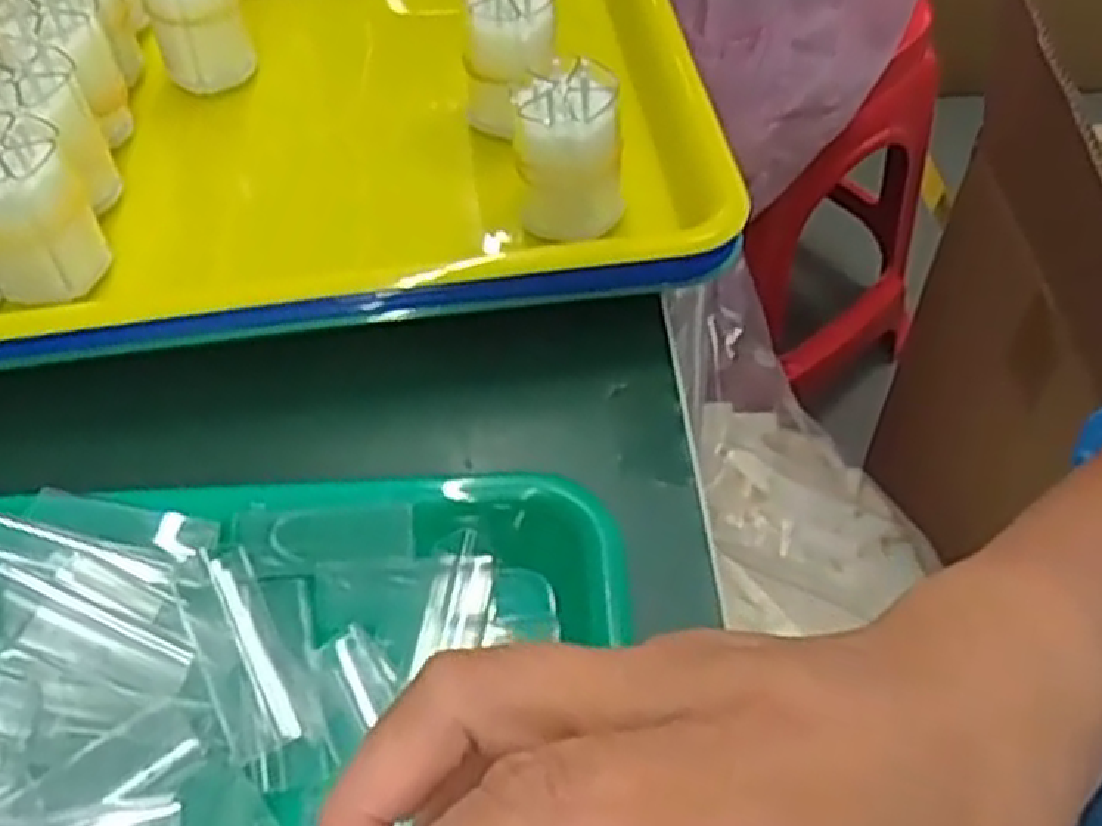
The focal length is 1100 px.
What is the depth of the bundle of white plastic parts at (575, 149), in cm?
40.4
